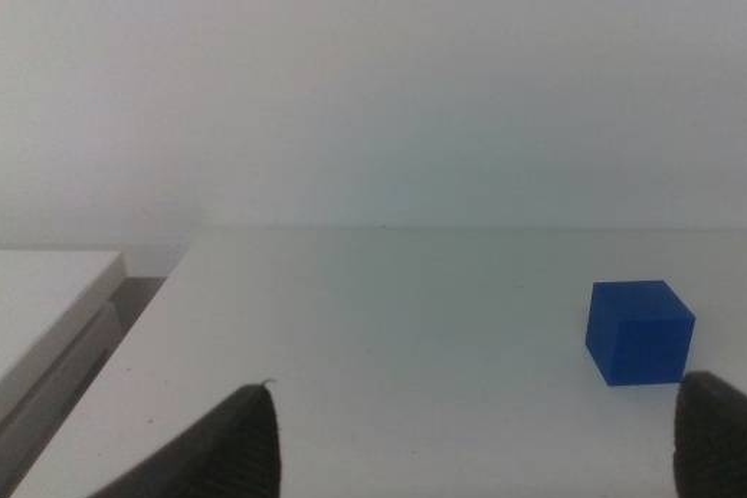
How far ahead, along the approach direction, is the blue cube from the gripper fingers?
27 cm ahead.
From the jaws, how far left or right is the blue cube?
About 11 cm right, I think.
